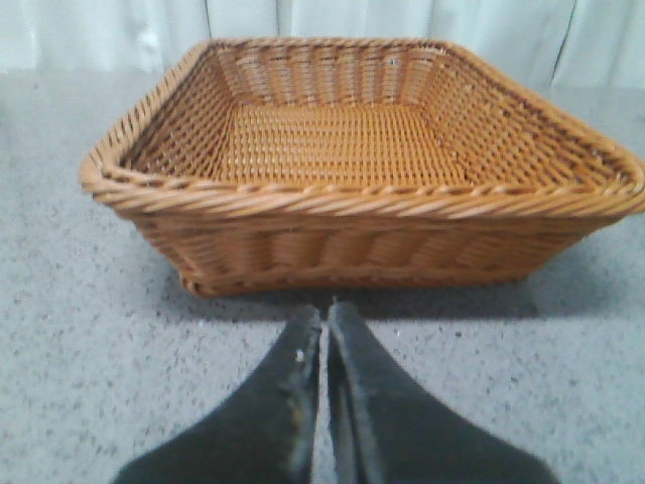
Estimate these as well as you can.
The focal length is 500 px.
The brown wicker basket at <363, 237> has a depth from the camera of 0.203 meters.
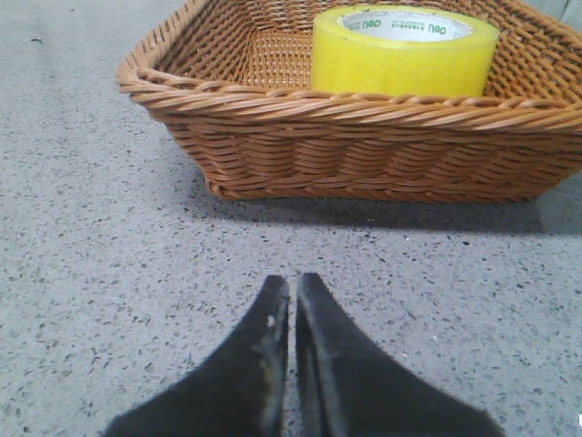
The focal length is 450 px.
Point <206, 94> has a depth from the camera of 0.169 meters.
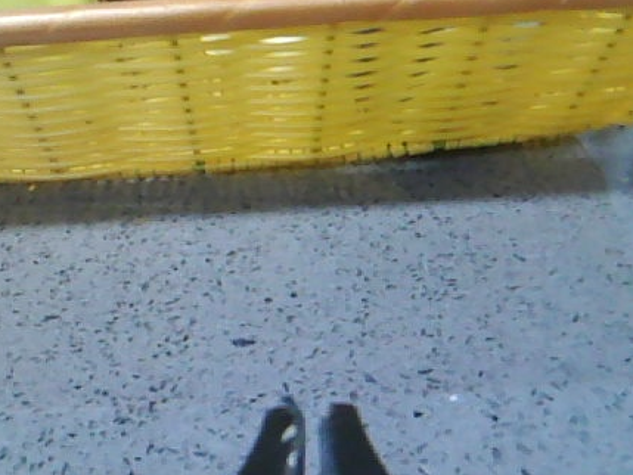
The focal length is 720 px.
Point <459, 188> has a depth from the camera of 0.250 meters.
